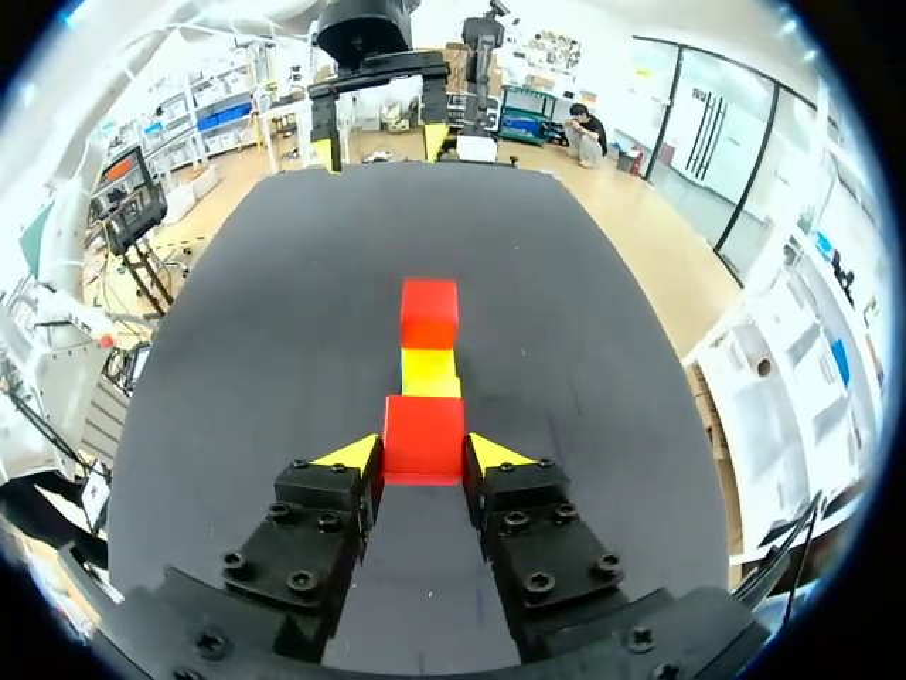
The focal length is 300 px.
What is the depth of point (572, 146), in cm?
302.1
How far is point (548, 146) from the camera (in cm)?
329.5
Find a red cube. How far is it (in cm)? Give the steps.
Location: (429, 312)
Edges: (429, 279), (429, 349)
Apparent size = 349 - 279 = 70 px
Physical size: about 4.0 cm
Depth = focal length * physical size / apparent size = 300 * 4.0 / 70 = 17.1 cm
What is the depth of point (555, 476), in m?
0.067
